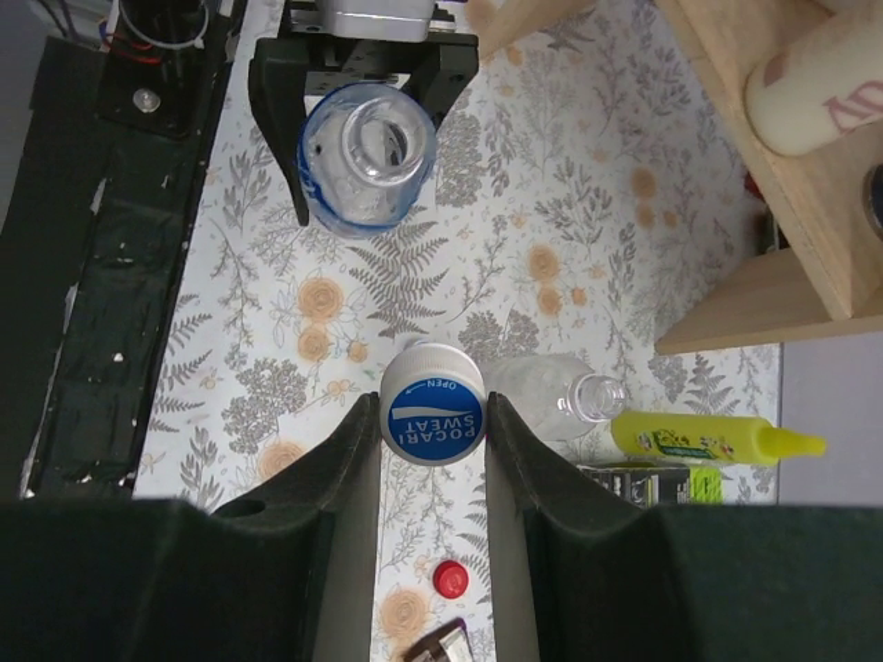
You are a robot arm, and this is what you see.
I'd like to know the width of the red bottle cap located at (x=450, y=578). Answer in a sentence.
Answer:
The estimated width of the red bottle cap located at (x=450, y=578) is 33 millimetres.
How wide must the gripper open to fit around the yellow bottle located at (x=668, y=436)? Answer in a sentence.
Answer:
From the image, the width of the yellow bottle located at (x=668, y=436) is estimated at 39 millimetres.
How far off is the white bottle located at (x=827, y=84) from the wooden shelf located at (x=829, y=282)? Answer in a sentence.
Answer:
The segment joining the wooden shelf located at (x=829, y=282) and the white bottle located at (x=827, y=84) has a length of 150 millimetres.
